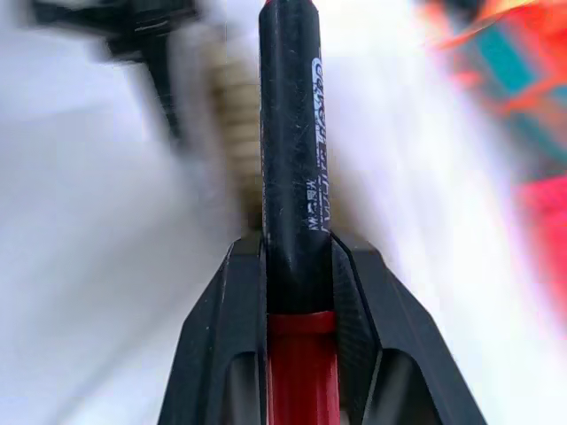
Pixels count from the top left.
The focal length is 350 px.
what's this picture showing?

A close-up of a black-and-red marker held upright between dark gripper fingers, with a blurry white surface and some colorful objects behind it.

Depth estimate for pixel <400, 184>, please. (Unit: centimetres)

35.3 centimetres

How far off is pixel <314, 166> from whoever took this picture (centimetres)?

9.1 centimetres

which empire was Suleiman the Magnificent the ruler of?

The Ottoman Empire

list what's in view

Black-and-red marker, dark gripper fingers, white surface, blurry tan, black, orange, teal and red objects

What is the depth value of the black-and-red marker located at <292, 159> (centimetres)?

8.9 centimetres

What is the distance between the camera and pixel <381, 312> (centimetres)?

6.2 centimetres

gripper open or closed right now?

Closed on an object

